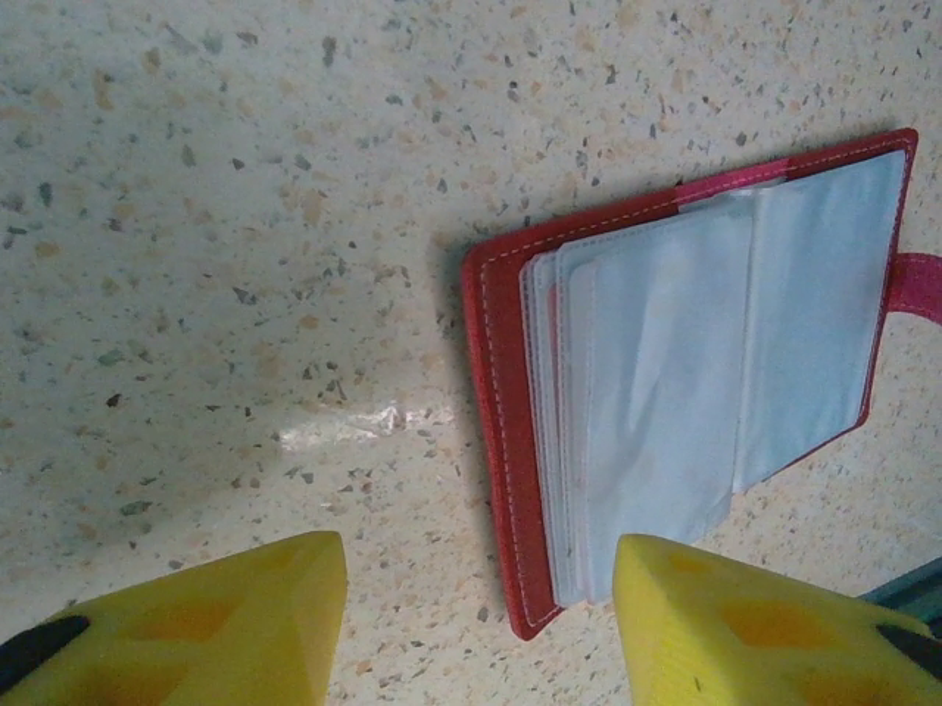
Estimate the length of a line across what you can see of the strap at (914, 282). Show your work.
Actual size ≈ 2.0 cm
Opposite edges: (914, 253), (914, 314)
Apparent size = 314 - 253 = 61 px
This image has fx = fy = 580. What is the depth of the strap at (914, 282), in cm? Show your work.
Depth = focal length · actual size / apparent size = 580 · 2.0 / 61 = 19.0 cm
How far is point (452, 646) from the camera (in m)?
0.15
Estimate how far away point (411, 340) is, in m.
0.11
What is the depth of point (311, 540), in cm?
8.4
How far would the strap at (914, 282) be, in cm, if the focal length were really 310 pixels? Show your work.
Depth = focal length · actual size / apparent size = 310 · 2.0 / 61 = 10.2 cm
